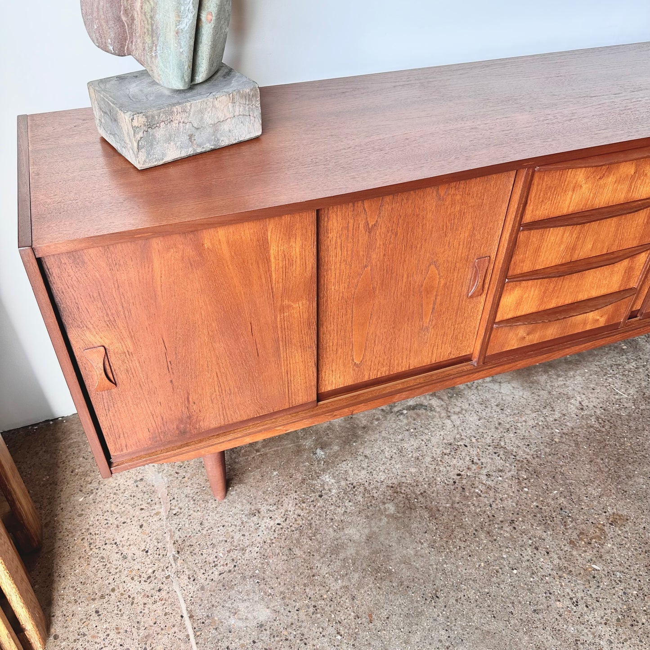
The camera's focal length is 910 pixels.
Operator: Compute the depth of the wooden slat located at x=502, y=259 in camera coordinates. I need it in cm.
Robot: I'd estimate 195.8 centimeters.
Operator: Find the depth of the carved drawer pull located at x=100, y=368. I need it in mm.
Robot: I'd say 1704 millimeters.
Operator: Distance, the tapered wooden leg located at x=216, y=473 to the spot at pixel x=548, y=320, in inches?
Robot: About 33.3 inches.
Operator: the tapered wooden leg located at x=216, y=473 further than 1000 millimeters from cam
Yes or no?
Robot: yes
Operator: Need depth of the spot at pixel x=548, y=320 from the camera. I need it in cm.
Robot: Roughly 213.5 centimeters from the viewpoint.
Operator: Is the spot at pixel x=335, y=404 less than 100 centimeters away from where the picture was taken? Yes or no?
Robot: no
